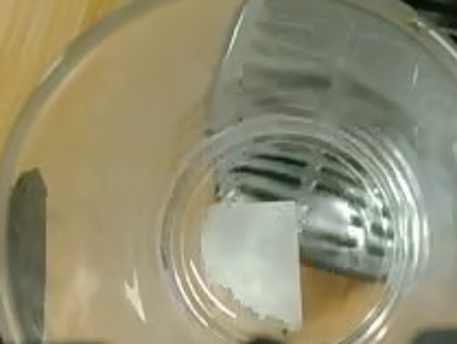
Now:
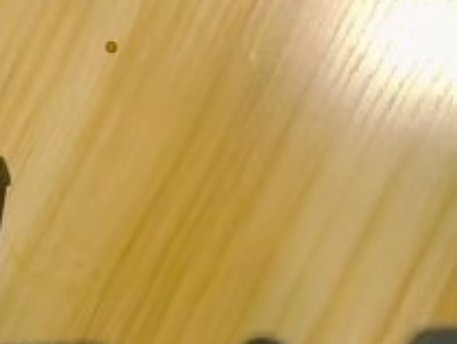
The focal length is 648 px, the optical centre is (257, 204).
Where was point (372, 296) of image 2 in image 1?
out of view
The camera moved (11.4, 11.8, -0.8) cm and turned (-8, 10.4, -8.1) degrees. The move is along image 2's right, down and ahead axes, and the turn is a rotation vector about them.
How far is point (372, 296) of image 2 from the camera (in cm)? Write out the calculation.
Same point in image 1: out of view, so can't triangulate
Depth by eye ≈ 21.5 cm
